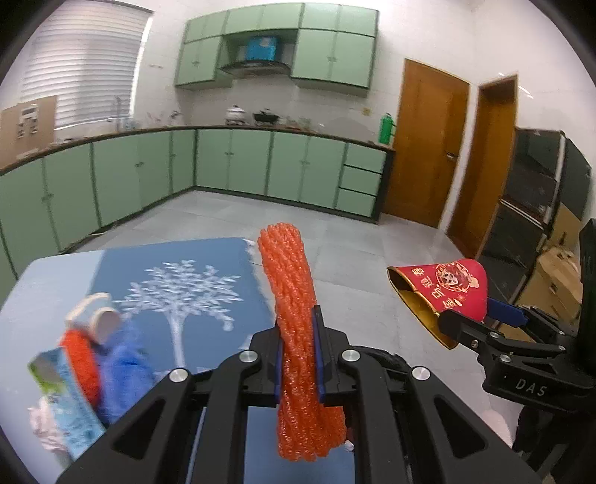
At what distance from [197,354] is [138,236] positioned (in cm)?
159.8

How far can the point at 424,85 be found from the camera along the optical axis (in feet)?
5.88

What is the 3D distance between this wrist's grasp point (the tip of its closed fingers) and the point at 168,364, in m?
0.19

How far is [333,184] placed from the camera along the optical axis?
2111 mm

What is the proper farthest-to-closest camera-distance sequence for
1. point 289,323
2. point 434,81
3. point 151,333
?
point 434,81
point 151,333
point 289,323

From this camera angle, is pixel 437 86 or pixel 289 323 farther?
pixel 437 86

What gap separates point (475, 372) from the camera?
0.73 metres

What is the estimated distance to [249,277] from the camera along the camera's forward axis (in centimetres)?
37.9

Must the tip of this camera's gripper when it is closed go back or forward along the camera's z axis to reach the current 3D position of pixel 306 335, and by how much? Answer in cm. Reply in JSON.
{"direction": "back", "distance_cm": 3.2}

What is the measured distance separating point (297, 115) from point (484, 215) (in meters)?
2.41

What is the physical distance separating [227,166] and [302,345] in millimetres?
2493

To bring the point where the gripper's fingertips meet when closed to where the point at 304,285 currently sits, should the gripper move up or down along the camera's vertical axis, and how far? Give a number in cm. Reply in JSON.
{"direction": "up", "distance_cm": 1.9}

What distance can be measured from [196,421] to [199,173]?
2.74 metres

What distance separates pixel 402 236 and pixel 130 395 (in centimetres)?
225.6

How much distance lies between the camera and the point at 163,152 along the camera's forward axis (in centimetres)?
175.0

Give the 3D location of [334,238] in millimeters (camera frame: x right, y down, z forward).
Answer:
(285, -116, 1770)

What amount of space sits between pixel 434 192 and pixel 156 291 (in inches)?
114.58

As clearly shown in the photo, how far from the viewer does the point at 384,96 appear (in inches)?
78.53

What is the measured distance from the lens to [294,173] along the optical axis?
84.55 inches

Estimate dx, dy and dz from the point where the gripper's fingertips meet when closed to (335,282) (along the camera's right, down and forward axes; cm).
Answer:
(20.7, 13.0, 113.4)

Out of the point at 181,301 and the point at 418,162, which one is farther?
the point at 418,162

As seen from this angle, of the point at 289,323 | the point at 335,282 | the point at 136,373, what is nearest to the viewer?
the point at 289,323

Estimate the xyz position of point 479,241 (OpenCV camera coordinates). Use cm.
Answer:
(193.6, -12.7, 187.1)

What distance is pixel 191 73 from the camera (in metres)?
1.86

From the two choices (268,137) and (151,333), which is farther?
(268,137)

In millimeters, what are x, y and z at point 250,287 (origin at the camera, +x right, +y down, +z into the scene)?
(-76, 55, 354)

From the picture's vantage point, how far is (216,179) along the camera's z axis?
2.35 metres
